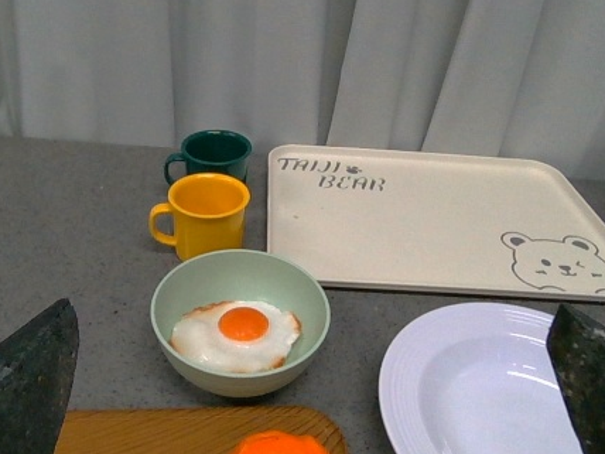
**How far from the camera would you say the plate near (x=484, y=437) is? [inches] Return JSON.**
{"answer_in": 16.3}

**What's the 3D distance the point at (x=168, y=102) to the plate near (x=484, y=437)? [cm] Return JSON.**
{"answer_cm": 51.7}

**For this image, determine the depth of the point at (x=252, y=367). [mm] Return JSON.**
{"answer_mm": 413}

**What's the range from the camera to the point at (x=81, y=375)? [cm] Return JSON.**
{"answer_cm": 41.9}

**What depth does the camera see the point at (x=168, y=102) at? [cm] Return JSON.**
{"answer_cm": 70.3}

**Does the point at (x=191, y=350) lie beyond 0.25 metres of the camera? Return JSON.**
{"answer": true}

